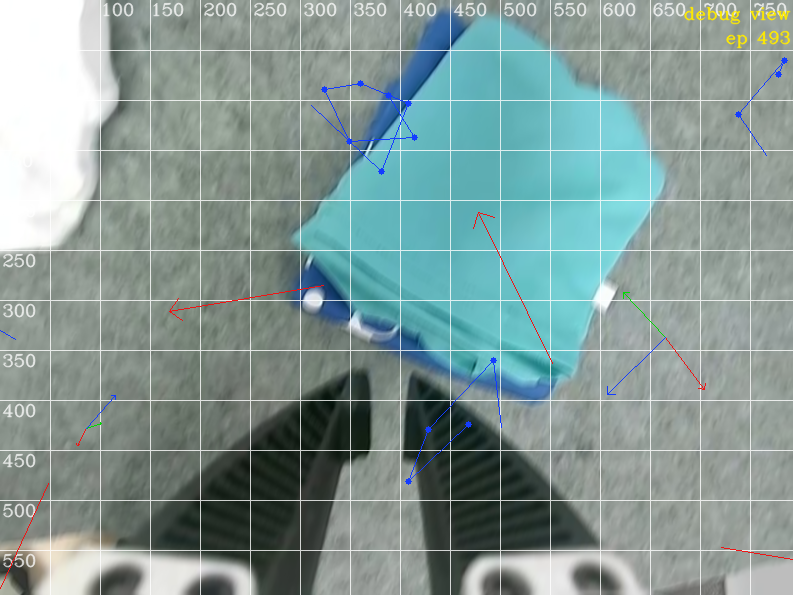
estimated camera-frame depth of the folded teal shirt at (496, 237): 27.5 centimetres
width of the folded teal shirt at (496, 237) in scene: 14.2 centimetres
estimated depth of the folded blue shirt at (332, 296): 27.4 centimetres
